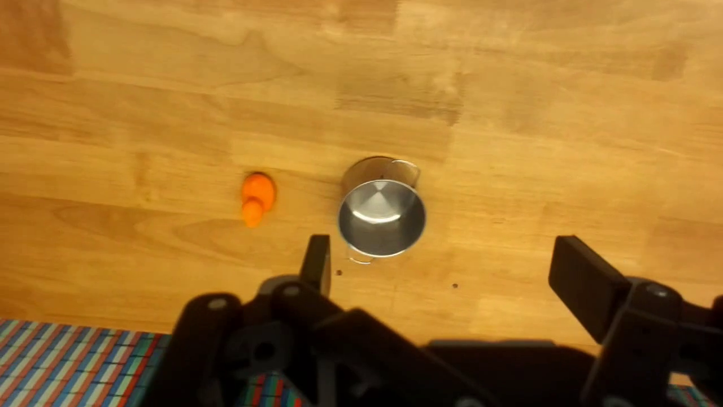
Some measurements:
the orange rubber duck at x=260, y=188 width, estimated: 3.5 cm
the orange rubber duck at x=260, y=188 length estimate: 6.0 cm
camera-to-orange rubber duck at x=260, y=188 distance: 46.0 cm
